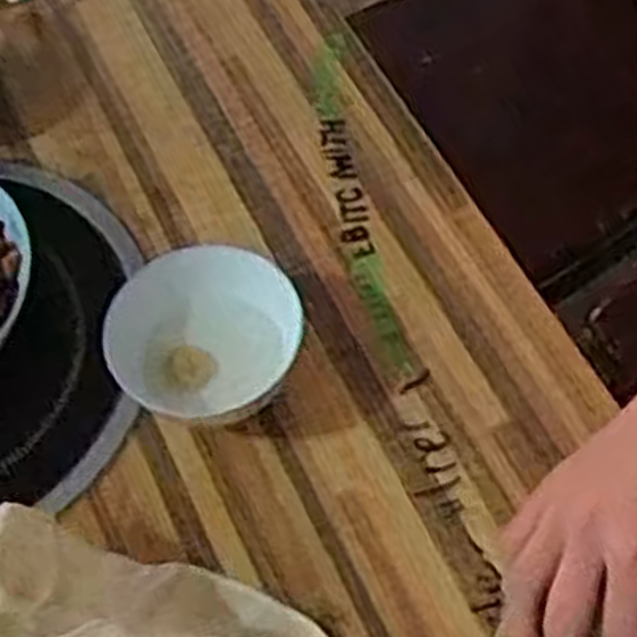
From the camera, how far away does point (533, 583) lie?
1.693ft

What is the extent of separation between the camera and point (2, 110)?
2.738 ft

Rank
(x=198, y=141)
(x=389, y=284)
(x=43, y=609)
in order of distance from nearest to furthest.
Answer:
(x=43, y=609), (x=389, y=284), (x=198, y=141)

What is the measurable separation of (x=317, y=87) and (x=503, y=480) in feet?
1.124

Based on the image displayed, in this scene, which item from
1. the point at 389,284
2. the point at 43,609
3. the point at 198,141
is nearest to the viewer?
the point at 43,609

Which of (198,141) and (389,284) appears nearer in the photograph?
(389,284)

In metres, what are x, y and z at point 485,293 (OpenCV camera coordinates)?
(0.106, -0.015, 0.708)

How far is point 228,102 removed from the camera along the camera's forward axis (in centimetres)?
82.0

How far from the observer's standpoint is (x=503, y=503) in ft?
2.060

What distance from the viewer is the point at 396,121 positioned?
0.808 metres

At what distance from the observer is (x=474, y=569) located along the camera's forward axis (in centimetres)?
60.5

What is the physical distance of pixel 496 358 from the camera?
682 millimetres

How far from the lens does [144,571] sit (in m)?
0.615

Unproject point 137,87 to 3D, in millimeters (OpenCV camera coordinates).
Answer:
(-132, -167, 823)

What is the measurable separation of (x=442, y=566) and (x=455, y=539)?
1.7 centimetres

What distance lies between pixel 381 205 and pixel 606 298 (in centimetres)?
45.0

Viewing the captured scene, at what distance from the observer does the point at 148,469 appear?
657mm

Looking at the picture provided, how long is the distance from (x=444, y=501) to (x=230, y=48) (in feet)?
1.309

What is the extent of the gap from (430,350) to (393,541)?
12.8cm

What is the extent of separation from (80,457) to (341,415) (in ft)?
0.528

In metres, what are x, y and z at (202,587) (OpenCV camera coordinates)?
(-0.065, 0.149, 0.608)
